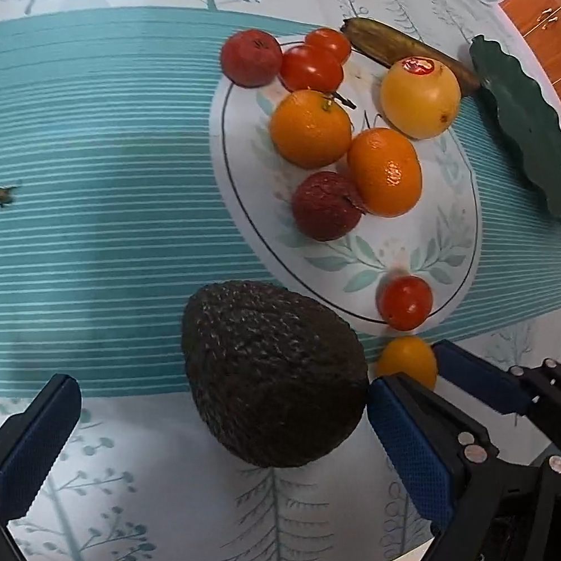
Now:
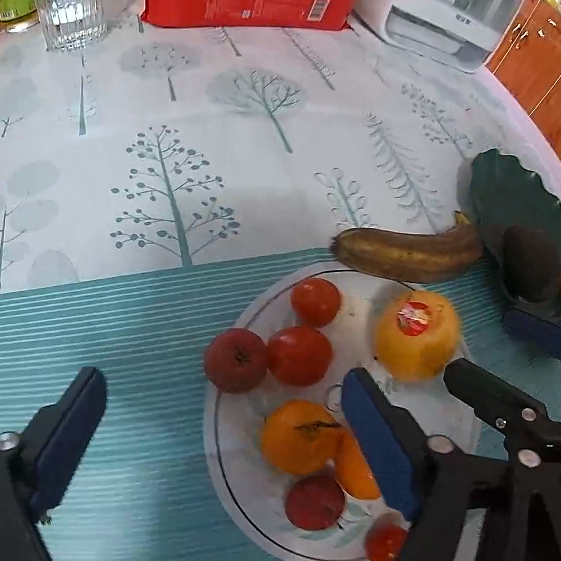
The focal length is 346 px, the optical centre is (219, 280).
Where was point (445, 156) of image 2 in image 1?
[450, 32]
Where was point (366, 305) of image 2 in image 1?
[371, 78]
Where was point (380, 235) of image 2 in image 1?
[387, 27]
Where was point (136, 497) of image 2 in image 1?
[123, 171]
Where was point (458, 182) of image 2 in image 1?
[460, 51]
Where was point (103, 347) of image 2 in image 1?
[122, 45]
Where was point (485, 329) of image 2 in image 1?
[482, 154]
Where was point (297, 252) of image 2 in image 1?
[311, 25]
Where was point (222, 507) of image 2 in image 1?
[220, 196]
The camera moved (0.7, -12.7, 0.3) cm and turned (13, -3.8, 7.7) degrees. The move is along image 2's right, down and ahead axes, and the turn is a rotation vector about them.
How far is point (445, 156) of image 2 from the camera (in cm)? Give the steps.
In image 1: (450, 32)
Lens distortion: too large to triangulate
Depth ~ 29.3 cm
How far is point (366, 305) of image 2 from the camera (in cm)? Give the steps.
In image 1: (371, 78)
Lens distortion: too large to triangulate
Depth ~ 21.5 cm
